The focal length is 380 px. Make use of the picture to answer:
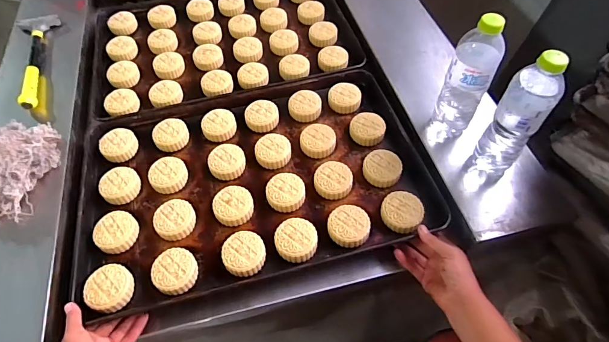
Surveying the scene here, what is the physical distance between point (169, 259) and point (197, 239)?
0.201 ft

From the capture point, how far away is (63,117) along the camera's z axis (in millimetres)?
753

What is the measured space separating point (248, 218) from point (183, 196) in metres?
0.136

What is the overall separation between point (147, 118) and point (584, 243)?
88.0 centimetres

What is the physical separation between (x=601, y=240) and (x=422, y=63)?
483 millimetres

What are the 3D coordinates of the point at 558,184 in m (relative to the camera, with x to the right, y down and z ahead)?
(0.488, 0.026, 0.740)

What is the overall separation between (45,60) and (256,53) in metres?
0.481

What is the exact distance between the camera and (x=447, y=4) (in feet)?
5.618

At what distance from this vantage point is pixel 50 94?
2.614ft

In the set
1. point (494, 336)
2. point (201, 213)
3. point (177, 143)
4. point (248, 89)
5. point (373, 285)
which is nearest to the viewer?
point (494, 336)

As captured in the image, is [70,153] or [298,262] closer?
[298,262]

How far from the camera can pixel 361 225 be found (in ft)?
1.993

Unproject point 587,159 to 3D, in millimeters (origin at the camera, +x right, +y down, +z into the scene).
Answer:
(522, -22, 713)

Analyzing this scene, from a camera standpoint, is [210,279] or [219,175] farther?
[219,175]

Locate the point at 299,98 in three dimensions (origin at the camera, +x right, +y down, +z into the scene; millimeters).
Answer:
(-11, -149, 772)

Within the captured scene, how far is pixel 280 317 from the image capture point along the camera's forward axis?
721 mm

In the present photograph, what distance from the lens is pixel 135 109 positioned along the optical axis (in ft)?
2.595

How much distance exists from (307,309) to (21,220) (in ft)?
1.750

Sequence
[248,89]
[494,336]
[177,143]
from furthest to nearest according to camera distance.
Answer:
[248,89] > [177,143] > [494,336]

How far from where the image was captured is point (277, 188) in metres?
0.654

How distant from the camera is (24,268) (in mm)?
601

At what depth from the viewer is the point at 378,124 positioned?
2.402 ft
